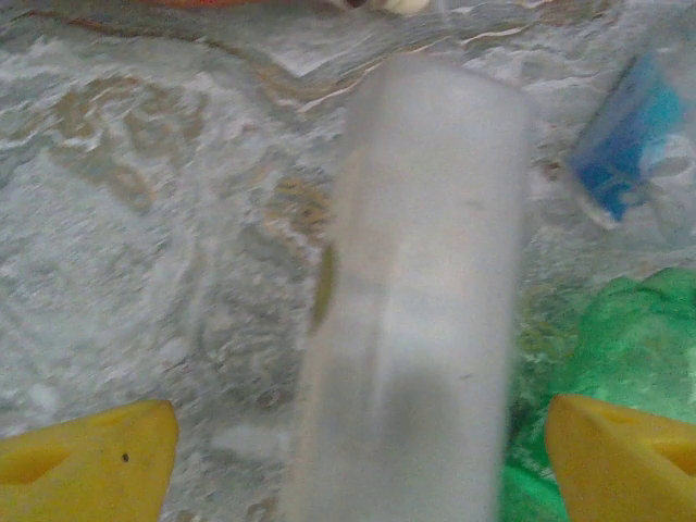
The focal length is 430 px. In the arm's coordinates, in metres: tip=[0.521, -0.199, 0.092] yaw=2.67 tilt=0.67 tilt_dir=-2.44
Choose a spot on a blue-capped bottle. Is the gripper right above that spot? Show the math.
Blue-capped bottle: pixel (632, 162)
Going straight down, the gripper lands at: (306, 385)
Offset right in the image ≈ 0.115 m
Offset up in the image ≈ 0.082 m
Image right, in the arm's axes = (cos(yaw), sin(yaw)) = (cos(2.67), sin(2.67)) = (-0.891, 0.454)
Image up, in the arm's axes = (-sin(yaw), cos(yaw)) = (-0.454, -0.891)
Move = offset right · image right + offset up · image up = 0.115 · (-0.891, 0.454) + 0.082 · (-0.454, -0.891) = (-0.140, -0.021) m
New position = tip + move = (0.521, -0.199) + (-0.140, -0.021) = (0.381, -0.220) m
Length of the move = √((-0.140)² + (-0.021)²) = 0.142 m
Lined up (within 0.02 m)? 0.142 ≥ 0.02, so no
